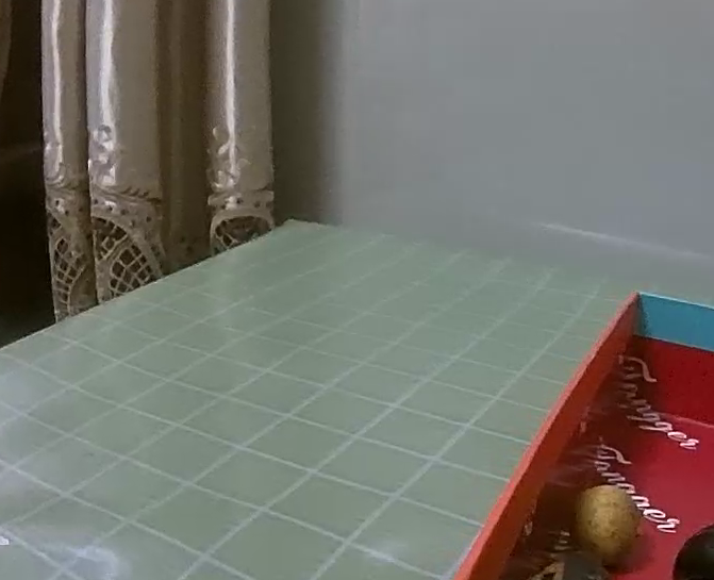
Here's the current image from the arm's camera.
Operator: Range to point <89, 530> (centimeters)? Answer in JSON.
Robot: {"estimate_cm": 26.8}
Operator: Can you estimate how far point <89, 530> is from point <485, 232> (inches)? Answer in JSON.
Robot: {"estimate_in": 18.3}
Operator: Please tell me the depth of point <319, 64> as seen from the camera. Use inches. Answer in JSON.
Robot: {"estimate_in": 28.1}
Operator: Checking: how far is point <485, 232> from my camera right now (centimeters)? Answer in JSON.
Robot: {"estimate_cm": 66.2}
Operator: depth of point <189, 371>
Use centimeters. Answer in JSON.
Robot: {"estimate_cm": 39.8}
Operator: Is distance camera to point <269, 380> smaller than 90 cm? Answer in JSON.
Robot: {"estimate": true}
